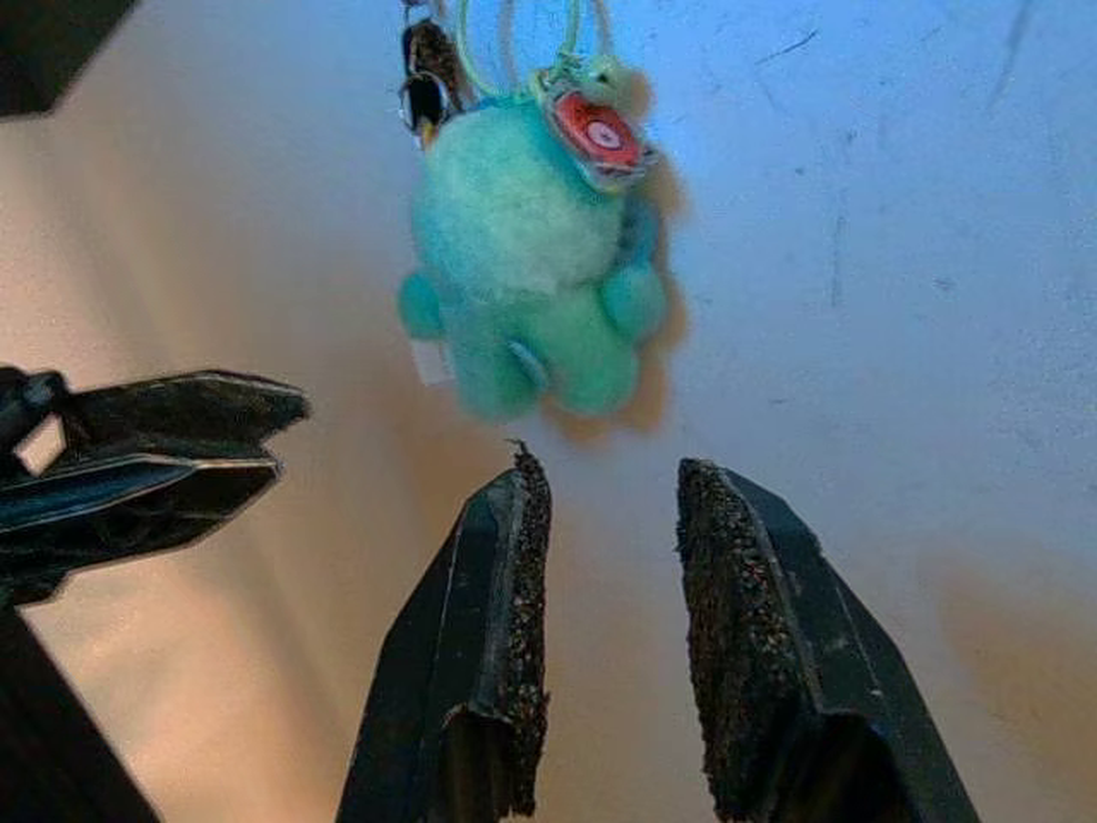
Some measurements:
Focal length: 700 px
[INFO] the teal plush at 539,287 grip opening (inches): 3
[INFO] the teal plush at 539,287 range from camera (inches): 7
